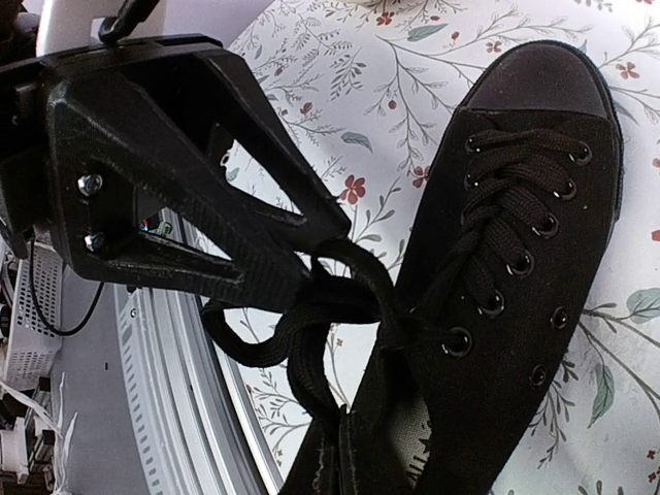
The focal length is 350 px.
does pixel (548, 185) exceed 5 centimetres in distance from the camera
Yes
In this photo, does pixel (587, 440) lie less than 6 centimetres from the point the shot was taken from?
No
Camera-wise, pixel (518, 350) or pixel (542, 81), which is closer?
Pixel (518, 350)
how far away is pixel (296, 197) from the camera in this shot
(in centimeters)
~11.1 centimetres
depth from camera for pixel (624, 358)
(in centimeters)
~10.5 centimetres
Distance between pixel (296, 197) and pixel (587, 440) please
(in centimeters)
~15.2 centimetres
Checking: how far is pixel (431, 344) from my camera right now (centimeters)?
~9.5 centimetres
